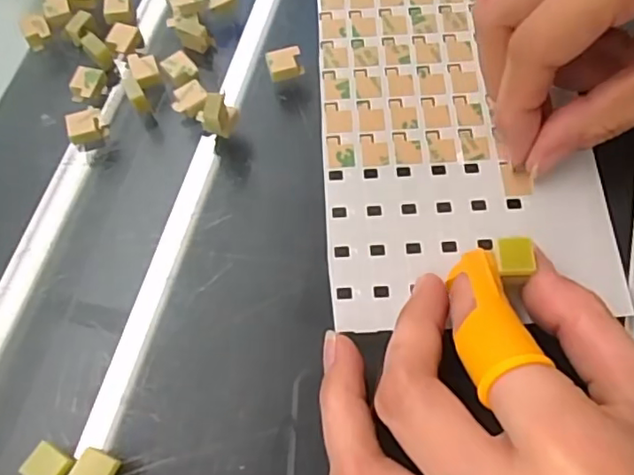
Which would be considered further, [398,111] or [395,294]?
[398,111]

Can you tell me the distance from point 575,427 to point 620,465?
10 millimetres

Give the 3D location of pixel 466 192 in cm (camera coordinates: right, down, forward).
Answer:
(5.1, -1.5, 20.6)

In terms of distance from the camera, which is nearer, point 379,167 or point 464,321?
point 464,321

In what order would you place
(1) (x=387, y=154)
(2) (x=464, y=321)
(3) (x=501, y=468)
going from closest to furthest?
(3) (x=501, y=468), (2) (x=464, y=321), (1) (x=387, y=154)

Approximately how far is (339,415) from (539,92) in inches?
4.49

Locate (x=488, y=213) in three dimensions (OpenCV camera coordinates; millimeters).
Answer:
(58, -8, 203)

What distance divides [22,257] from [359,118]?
62.6cm

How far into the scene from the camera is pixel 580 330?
0.165 meters

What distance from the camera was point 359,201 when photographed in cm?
20.6

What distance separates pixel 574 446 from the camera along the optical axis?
121 millimetres

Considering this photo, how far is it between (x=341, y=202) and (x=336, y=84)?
0.163 feet

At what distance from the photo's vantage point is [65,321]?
0.986m

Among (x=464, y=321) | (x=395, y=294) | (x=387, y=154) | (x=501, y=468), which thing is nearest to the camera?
(x=501, y=468)

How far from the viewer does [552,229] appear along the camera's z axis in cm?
20.1

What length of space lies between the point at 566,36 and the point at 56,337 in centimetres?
98.3

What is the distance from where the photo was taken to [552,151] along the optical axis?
19.5 centimetres

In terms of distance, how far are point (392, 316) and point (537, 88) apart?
0.083 meters

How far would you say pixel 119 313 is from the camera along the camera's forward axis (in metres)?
0.940

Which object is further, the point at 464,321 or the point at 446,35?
the point at 446,35

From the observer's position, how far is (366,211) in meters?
0.205

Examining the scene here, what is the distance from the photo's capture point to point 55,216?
0.725 metres

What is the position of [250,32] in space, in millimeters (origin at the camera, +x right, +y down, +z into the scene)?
(-115, -353, 1031)
